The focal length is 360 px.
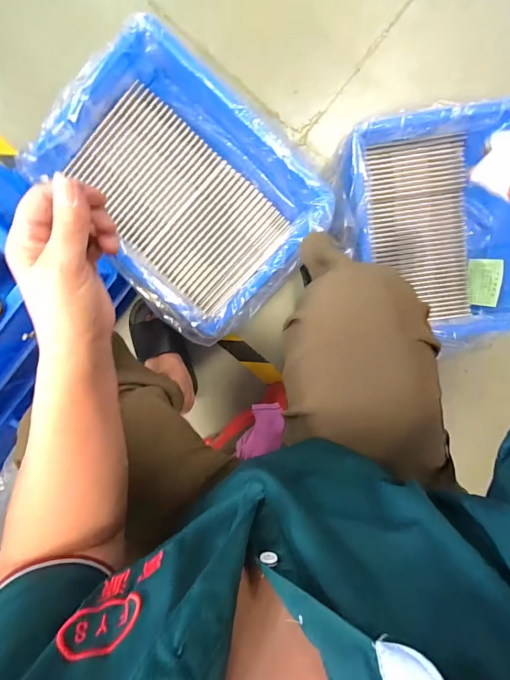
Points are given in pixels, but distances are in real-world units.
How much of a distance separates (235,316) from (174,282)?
124mm

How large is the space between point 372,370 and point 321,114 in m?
0.619

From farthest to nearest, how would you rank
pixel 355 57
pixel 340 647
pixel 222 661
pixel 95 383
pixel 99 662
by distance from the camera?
pixel 355 57
pixel 95 383
pixel 99 662
pixel 222 661
pixel 340 647

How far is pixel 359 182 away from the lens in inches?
24.66

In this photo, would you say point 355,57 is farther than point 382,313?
Yes

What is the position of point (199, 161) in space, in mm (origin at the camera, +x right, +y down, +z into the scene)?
(-92, -301, 582)

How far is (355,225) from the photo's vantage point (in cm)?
64.5

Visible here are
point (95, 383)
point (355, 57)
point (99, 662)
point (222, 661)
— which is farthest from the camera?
point (355, 57)

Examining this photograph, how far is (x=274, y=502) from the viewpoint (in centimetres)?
25.6

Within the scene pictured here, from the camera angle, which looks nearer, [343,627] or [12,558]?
[343,627]

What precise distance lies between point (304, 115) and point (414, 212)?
0.983ft

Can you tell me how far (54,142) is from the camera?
53.1 cm

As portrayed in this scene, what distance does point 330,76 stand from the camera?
702mm

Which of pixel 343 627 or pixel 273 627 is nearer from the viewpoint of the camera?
pixel 343 627

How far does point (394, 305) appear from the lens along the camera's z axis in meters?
0.309

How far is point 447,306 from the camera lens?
2.581ft

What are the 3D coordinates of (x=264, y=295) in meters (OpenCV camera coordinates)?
(0.017, -0.080, 0.619)

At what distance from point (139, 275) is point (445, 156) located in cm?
63.0

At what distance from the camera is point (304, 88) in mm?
713

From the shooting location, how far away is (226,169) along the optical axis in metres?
0.581

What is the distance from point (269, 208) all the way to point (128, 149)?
0.257 m

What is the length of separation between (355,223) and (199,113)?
13.49 inches

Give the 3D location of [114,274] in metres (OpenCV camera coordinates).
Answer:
(-0.233, -0.109, 0.579)
